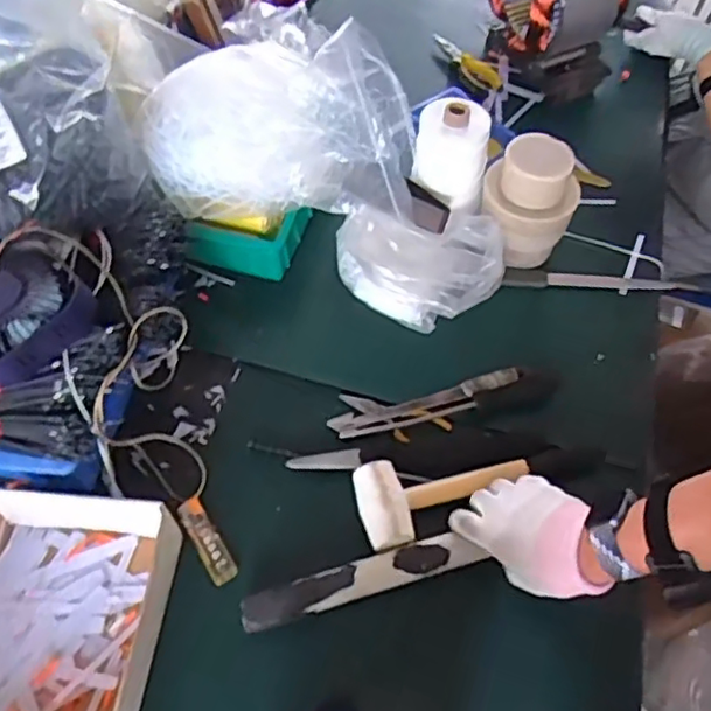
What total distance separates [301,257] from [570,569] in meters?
0.504

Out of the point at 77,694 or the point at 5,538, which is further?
the point at 5,538

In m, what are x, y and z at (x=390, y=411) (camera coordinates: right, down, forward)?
(0.039, 0.060, 0.776)

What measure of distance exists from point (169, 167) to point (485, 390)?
431 millimetres

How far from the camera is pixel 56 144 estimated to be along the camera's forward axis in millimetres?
700

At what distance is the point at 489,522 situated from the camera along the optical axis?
65.6cm

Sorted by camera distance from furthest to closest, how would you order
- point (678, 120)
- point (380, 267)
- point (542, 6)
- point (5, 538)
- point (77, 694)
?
1. point (678, 120)
2. point (542, 6)
3. point (380, 267)
4. point (5, 538)
5. point (77, 694)

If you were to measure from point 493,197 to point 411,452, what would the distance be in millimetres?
309

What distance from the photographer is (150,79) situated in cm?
90.1

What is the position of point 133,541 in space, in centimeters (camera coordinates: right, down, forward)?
(-20.9, 17.6, 71.2)

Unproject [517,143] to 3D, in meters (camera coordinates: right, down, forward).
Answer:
(0.184, -0.240, 0.788)

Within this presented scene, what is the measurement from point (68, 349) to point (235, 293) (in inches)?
9.42

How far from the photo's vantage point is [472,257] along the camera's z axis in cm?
84.0

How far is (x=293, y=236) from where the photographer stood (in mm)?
908

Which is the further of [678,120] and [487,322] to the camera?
[678,120]

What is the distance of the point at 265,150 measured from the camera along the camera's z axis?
763 mm

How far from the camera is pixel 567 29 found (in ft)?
3.382

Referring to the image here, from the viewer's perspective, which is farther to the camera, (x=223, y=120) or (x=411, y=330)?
(x=411, y=330)

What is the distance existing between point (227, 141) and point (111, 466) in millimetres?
355

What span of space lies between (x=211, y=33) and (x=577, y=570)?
83.2 centimetres

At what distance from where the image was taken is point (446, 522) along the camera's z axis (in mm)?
697

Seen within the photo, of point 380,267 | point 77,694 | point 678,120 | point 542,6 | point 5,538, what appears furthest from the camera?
point 678,120

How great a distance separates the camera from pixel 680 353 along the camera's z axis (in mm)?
1206
